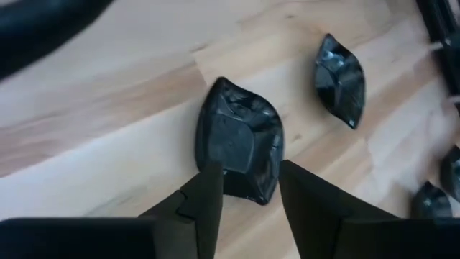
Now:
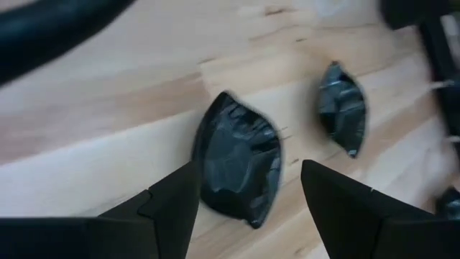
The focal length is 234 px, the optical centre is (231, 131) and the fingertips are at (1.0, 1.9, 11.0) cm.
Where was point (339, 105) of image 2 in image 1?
[336, 78]
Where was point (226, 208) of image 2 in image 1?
[234, 189]
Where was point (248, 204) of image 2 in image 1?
[254, 182]
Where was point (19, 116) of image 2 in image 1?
[21, 124]
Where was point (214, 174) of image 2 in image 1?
[219, 158]
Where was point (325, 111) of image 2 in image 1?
[323, 86]
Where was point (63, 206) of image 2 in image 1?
[72, 207]
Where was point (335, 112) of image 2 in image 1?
[332, 85]
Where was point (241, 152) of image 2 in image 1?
[242, 135]
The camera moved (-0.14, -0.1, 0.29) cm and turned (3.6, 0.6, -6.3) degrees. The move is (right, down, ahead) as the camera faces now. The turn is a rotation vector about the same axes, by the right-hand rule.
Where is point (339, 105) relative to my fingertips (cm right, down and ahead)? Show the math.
Same point in image 1: (336, 78)
Lens distortion: small
With the camera's turn undone = (336, 78) rotated by (-3.6, -0.6, 6.3) degrees = (336, 105)
Parallax in x = 336 - 339 = -3 px, too small to triangulate
Depth ~ 25.5 cm
Right of the camera = (x - centre x) * depth / focal length = (339 - 231) * 25.5 / 234 = 11.8 cm
Down from the camera = (y - centre y) * depth / focal length = (105 - 131) * 25.5 / 234 = -2.8 cm
Offset = (right, down, depth) - fingertips = (11.8, -2.8, 25.5) - (1.0, 1.9, 11.0) = (10.8, -4.7, 14.5) cm
Between the fingers? no
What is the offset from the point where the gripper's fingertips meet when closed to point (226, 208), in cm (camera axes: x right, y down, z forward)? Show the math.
Same point in image 1: (234, 189)
Lens distortion: small
With the camera's turn undone = (234, 189) rotated by (-3.6, -0.6, 6.3) degrees = (224, 205)
Parallax in y = 205 - 208 = -3 px, too small to triangulate
Depth ~ 17.7 cm
Right of the camera = (x - centre x) * depth / focal length = (226 - 231) * 17.7 / 234 = -0.4 cm
Down from the camera = (y - centre y) * depth / focal length = (208 - 131) * 17.7 / 234 = 5.8 cm
Offset = (right, down, depth) - fingertips = (-0.4, 5.8, 17.7) - (1.0, 1.9, 11.0) = (-1.4, 3.9, 6.7) cm
Between the fingers? no
